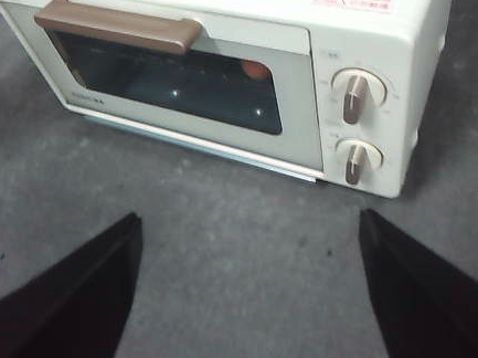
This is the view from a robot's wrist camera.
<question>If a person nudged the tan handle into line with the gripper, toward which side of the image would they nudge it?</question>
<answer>right</answer>
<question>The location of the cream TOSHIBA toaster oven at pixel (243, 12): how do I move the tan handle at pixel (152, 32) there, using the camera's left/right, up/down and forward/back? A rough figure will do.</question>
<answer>right: 0.06 meters; up: 0.01 meters; back: 0.02 meters</answer>
